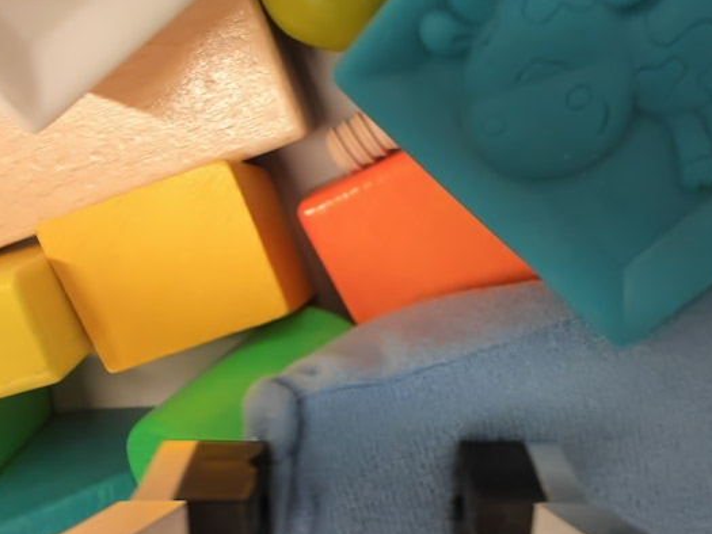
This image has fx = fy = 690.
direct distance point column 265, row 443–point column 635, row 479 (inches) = 2
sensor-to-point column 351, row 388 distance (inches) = 4
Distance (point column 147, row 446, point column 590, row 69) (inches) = 4
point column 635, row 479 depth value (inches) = 4
